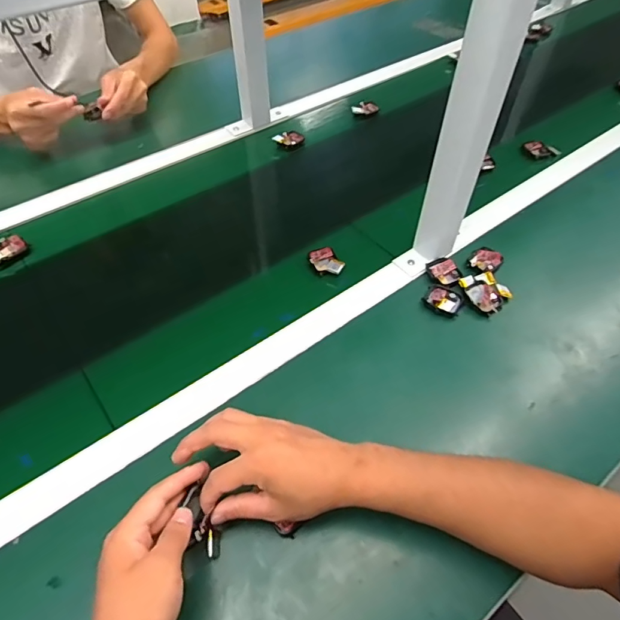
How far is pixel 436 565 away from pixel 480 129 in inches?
16.41

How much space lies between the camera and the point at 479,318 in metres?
0.545

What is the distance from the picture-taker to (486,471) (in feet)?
1.208

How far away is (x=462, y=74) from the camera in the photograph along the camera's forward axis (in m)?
0.433

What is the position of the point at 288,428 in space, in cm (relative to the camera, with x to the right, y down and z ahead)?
(-1.9, 10.2, 38.6)

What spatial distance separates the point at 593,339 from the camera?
52.2 centimetres

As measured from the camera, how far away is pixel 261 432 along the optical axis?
371 mm

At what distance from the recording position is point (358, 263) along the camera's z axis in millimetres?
609

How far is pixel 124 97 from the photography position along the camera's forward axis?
745 millimetres

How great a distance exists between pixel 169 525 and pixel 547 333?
1.485ft

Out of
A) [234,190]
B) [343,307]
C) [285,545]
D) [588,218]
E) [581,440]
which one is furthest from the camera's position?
[234,190]

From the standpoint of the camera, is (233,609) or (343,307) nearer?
(233,609)

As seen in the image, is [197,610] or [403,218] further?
[403,218]

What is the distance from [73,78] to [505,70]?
0.882 metres

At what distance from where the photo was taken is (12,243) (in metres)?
0.615

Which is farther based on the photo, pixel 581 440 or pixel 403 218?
pixel 403 218

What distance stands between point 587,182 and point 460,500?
56.4 centimetres

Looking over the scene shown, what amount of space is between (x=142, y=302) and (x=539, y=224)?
1026 mm

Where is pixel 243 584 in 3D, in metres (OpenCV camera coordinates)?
(-0.056, 0.232, 0.380)

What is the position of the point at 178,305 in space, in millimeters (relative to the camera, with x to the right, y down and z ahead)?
(-384, -13, 1307)

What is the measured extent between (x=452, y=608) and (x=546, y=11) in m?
1.285

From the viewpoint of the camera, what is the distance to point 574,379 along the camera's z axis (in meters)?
0.492

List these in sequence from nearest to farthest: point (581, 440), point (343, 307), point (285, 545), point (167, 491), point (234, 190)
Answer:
point (167, 491)
point (285, 545)
point (581, 440)
point (343, 307)
point (234, 190)
